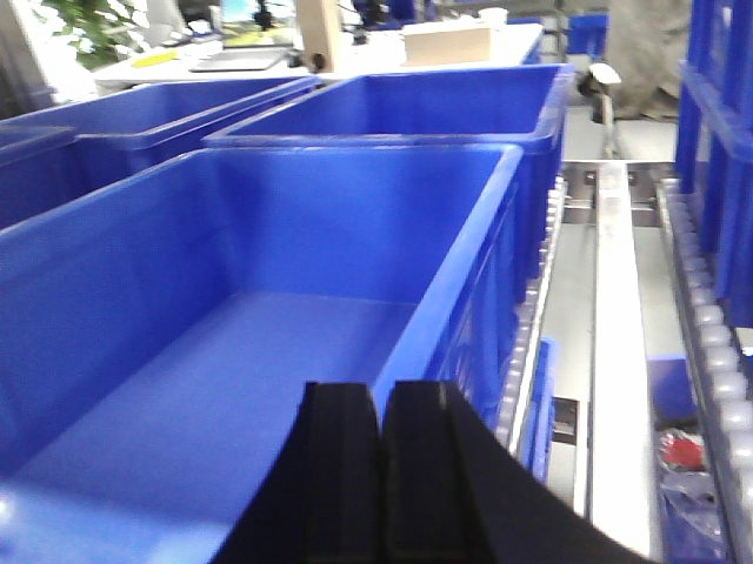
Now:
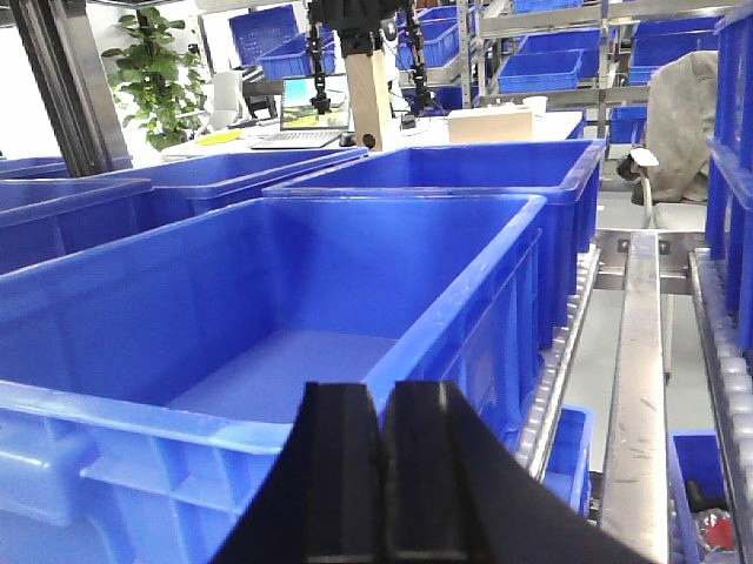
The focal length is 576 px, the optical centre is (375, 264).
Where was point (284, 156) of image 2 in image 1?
[226, 89]
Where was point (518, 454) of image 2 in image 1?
[498, 429]
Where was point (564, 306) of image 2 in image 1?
[536, 254]
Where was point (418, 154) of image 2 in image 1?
[374, 83]
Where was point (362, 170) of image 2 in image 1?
[315, 106]
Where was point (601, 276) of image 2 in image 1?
[568, 211]
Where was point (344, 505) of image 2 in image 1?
on the gripper
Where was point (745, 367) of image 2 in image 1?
[721, 316]
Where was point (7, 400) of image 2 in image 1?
out of view
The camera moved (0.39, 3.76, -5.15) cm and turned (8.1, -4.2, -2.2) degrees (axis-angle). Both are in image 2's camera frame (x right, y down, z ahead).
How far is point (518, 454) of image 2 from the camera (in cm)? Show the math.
Same point in image 1: (498, 429)
Lens distortion: small
Without the rotation = (498, 429) rotated by (-8.1, 4.2, 2.2) degrees = (542, 532)
Parallax in y = 532 − 454 = 78 px
Pixels from centre = 532 − 264 = 268 px
Depth = (focal length × move down − pixels from centre × move ahead) / parallax = (576 × 3.76 − 268 × (-5.15)) / 78 = (2165.76 − (-1380.2)) / 78 = 3545.96 / 78 = 45.5 cm
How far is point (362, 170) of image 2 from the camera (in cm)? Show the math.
Same point in image 1: (315, 106)
Lens distortion: small
Without the rotation = (315, 106) rotated by (-8.1, 4.2, 2.2) degrees = (363, 190)
Parallax in y = 190 − 170 = 20 px
Pixels from centre = 190 − 264 = -74 px
Depth = (focal length × move down − pixels from centre × move ahead) / parallax = (576 × 3.76 − (-74) × (-5.15)) / 20 = (2165.76 − 381.1) / 20 = 1784.66 / 20 = 89.2 cm
